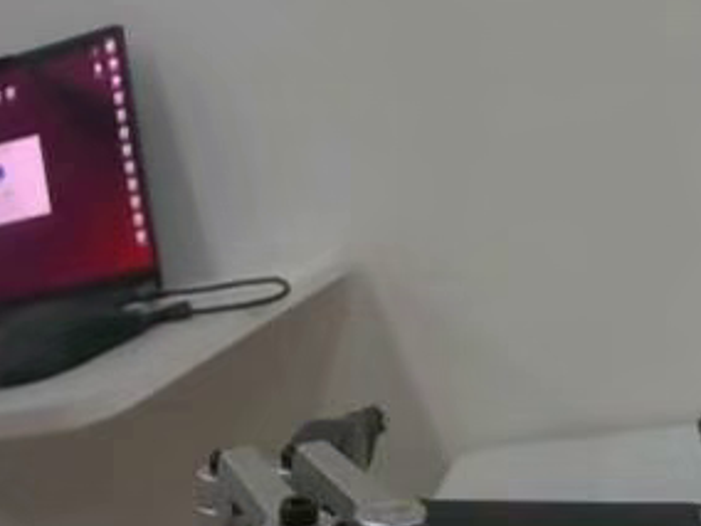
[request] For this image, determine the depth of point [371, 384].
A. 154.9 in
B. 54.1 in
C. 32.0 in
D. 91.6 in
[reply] C
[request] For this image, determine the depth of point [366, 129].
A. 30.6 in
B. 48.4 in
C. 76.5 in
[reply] A
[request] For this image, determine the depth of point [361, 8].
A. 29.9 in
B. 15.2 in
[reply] A
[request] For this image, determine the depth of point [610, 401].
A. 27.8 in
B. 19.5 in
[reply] A
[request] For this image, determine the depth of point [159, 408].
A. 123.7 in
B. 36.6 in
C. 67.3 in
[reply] B
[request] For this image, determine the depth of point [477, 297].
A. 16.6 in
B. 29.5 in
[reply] B
